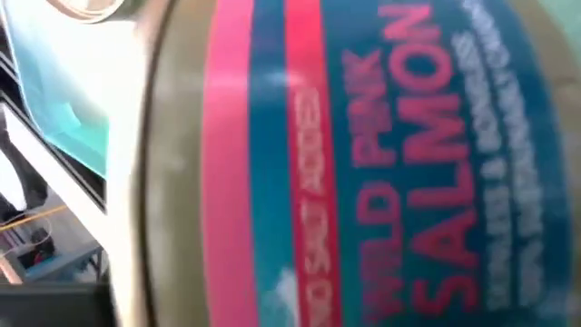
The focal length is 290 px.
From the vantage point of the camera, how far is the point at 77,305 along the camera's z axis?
35 mm
